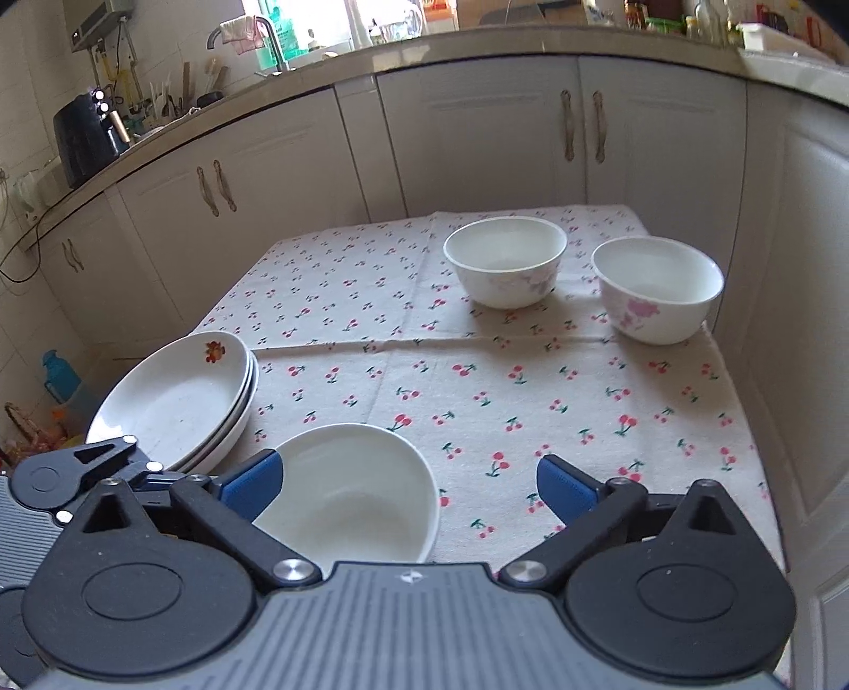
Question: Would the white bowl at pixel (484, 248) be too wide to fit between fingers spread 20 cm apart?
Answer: No

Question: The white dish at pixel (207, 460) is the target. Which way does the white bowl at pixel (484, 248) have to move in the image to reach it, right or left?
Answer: left

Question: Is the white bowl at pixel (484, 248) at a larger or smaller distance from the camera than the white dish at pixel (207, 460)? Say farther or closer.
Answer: farther

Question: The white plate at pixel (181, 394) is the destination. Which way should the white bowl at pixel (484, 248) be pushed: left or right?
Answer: left

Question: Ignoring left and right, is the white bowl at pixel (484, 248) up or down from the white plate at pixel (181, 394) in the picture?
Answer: up

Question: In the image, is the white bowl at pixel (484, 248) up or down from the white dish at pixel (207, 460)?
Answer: up

